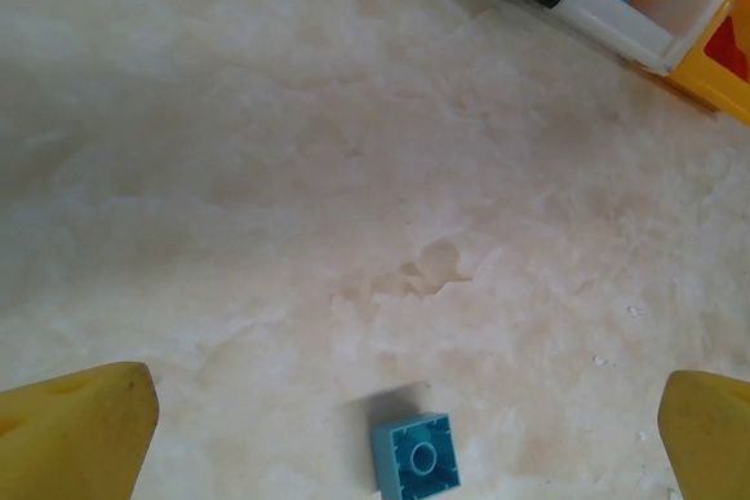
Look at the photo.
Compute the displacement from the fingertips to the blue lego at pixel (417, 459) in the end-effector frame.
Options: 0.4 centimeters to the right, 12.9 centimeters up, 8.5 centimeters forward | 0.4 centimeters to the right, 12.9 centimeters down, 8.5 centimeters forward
0.4 centimeters to the right, 12.9 centimeters down, 8.5 centimeters forward
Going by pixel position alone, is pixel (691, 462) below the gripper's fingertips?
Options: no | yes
yes
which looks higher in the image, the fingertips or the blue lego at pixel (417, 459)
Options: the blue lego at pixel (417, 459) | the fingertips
the fingertips
